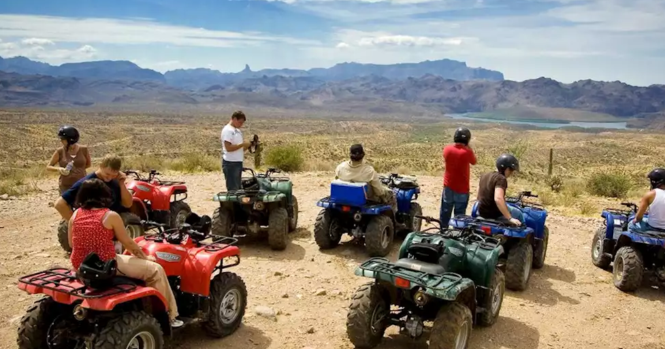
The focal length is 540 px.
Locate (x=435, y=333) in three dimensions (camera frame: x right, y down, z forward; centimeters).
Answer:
(97, 149, 504)

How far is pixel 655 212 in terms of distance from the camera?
7731mm

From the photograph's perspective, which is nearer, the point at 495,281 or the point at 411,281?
the point at 411,281

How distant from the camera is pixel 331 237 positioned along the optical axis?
9.35 meters

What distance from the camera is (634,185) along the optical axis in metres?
21.8

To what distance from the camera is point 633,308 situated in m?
7.23

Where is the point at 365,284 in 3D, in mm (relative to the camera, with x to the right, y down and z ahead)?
(349, 1138, 5597)

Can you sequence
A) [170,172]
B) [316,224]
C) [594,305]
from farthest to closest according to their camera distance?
1. [170,172]
2. [316,224]
3. [594,305]

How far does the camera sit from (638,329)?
656 cm

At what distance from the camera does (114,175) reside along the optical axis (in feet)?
21.4

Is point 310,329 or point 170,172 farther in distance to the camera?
point 170,172

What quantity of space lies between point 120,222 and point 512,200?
6496 mm

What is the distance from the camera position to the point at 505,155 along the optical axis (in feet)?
25.2

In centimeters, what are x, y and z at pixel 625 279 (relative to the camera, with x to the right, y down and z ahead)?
(430, 154, 770)

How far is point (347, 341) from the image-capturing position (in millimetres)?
5889

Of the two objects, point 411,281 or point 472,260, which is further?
point 472,260

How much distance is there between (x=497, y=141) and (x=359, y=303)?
6693 centimetres

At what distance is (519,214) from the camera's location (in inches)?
332

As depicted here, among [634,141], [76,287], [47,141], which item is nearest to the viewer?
[76,287]

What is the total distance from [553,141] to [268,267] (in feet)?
231

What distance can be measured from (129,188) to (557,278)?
24.2 feet

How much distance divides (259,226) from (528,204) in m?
4.87

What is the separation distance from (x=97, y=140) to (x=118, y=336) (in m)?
57.4
